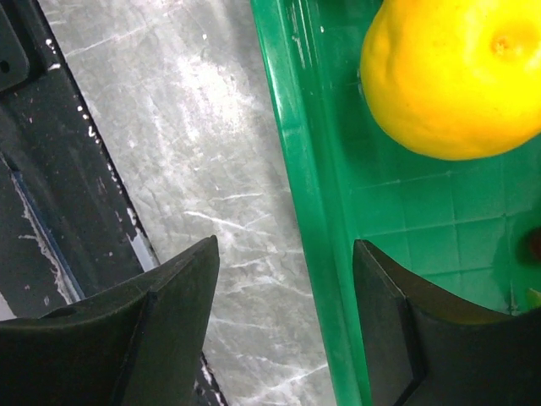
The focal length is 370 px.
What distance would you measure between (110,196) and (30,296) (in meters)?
0.10

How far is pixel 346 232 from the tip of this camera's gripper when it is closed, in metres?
0.06

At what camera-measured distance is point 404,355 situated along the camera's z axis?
7.3 cm

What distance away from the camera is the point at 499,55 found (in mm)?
103

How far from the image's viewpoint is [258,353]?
241mm

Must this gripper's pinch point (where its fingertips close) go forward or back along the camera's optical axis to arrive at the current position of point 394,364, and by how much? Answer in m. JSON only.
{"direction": "back", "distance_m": 0.069}

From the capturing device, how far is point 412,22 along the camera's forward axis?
0.11m

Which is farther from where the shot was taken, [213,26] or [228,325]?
[228,325]

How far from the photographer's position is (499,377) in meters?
0.04

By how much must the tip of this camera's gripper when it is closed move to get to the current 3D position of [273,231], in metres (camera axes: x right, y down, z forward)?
(-0.004, -0.002, 0.066)

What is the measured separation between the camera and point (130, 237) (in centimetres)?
23.6

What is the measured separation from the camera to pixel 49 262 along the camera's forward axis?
0.819 feet

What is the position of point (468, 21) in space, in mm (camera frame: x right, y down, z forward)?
(59, -54, 103)

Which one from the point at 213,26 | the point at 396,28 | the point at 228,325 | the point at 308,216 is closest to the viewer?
the point at 396,28

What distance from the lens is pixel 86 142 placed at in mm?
224

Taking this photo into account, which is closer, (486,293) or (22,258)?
(486,293)

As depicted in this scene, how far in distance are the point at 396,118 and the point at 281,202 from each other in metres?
0.09

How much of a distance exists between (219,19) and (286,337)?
7.42 inches

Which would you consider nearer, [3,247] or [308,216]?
[308,216]

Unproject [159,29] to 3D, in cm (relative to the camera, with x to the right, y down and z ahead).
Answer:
(-5.8, -9.2, 19.7)

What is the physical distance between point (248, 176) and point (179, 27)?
8.6cm

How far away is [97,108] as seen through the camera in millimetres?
217

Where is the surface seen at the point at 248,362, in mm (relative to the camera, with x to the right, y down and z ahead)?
(-14, 106, 245)

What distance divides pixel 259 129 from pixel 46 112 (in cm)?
12.8

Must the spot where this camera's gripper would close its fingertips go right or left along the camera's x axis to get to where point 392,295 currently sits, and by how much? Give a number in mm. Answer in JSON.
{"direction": "right", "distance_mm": 22}

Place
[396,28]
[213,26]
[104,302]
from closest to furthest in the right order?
[104,302], [396,28], [213,26]

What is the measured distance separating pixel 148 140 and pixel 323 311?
0.454 ft
